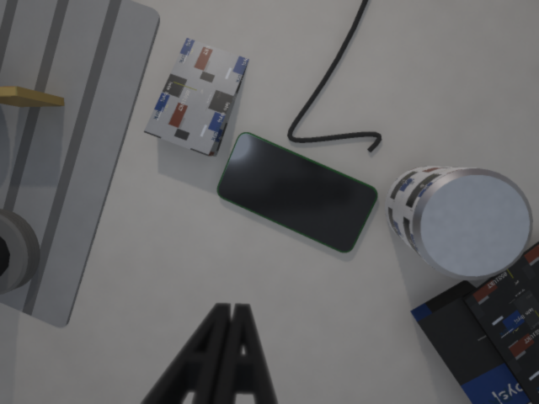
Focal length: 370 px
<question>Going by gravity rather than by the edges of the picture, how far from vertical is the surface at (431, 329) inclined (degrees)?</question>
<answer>90</answer>
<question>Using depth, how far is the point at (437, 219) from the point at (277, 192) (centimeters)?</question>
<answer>15.3</answer>
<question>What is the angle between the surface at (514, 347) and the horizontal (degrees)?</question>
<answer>15</answer>
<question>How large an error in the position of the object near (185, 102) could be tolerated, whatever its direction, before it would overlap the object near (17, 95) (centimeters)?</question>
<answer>10.1</answer>
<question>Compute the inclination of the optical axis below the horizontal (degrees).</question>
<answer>81</answer>
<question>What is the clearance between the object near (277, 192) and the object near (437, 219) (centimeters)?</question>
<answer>0.8</answer>
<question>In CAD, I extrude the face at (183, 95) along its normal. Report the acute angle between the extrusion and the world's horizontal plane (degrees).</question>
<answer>73</answer>
